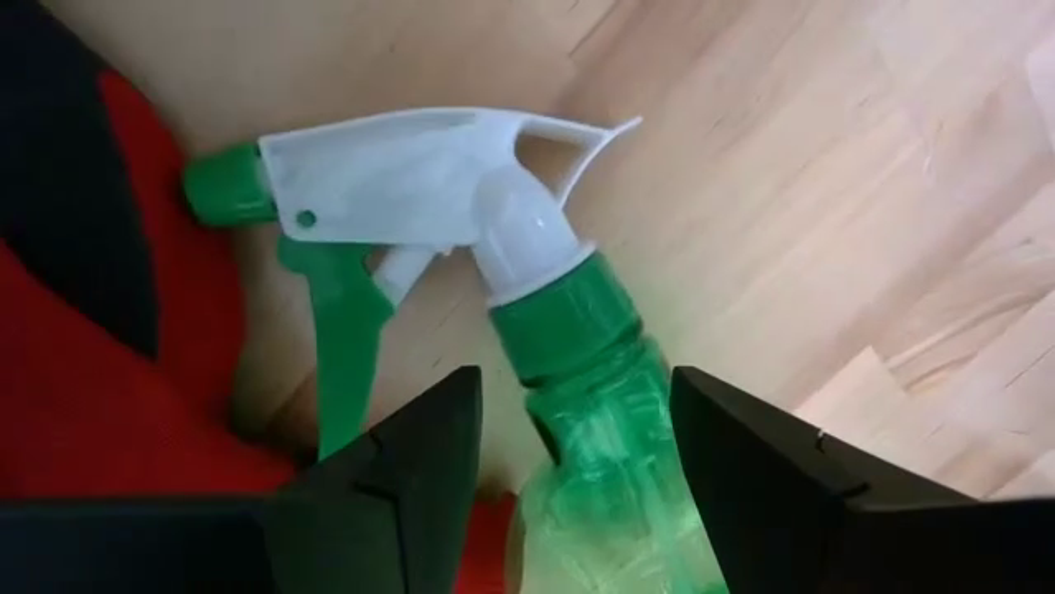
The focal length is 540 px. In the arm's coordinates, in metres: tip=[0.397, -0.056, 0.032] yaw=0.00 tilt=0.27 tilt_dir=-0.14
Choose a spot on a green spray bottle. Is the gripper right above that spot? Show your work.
Green spray bottle: at (602, 438)
Spot straight below the gripper: (581, 395)
Gap right in the image ≈ 0.003 m
Gap up in the image ≈ -0.007 m
Image right, in the arm's axes = (cos(yaw), sin(yaw)) = (cos(0.00), sin(0.00)) = (1.000, 0.000)
Image up, in the arm's axes = (-sin(yaw), cos(yaw)) = (0.000, 1.000)
Move = gap right × image right + gap up × image up = 0.003 × (1.000, 0.000) + (-0.007) × (0.000, 1.000) = (0.003, -0.007) m
New position = tip + move = (0.397, -0.056) + (0.003, -0.007) = (0.400, -0.063) m
Distance to move = √(0.003² + (-0.007)²) = 0.008 m
Lined up (within 0.02 m)? 0.008 < 0.02, so yes
